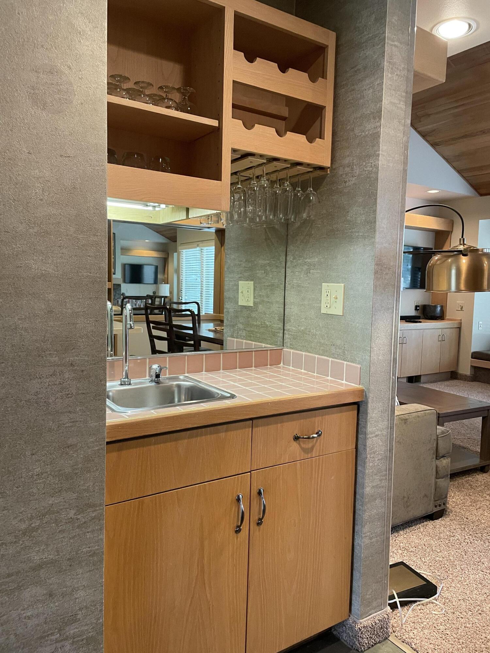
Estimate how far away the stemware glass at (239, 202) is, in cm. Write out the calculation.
Endpoints: (239, 174), (238, 223)
Real size: about 18.5 cm
Apparent size = sqrt((239 - 238)^2 + (223 - 174)^2) = 49 px
Focal length: about 490 px
Depth = focal length * real size / apparent size = 490 * 18.5 / 49 = 185.0 cm
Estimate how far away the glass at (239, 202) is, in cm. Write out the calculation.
Endpoints: (239, 174), (238, 223)
Real size: about 18.5 cm
Apparent size = sqrt((239 - 238)^2 + (223 - 174)^2) = 49 px
Depth = focal length * real size / apparent size = 490 * 18.5 / 49 = 185.0 cm
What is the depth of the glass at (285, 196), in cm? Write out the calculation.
Endpoints: (287, 170), (284, 222)
Real size: about 18.6 cm
Apparent size = sqrt((287 - 284)^2 + (222 - 170)^2) = 52 px
Depth = focal length * real size / apparent size = 490 * 18.6 / 52 = 175.3 cm
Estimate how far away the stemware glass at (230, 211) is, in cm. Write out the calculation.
Endpoints: (230, 187), (229, 225)
Real size: about 14.8 cm
Apparent size = sqrt((230 - 229)^2 + (225 - 187)^2) = 38 px
Depth = focal length * real size / apparent size = 490 * 14.8 / 38 = 190.8 cm
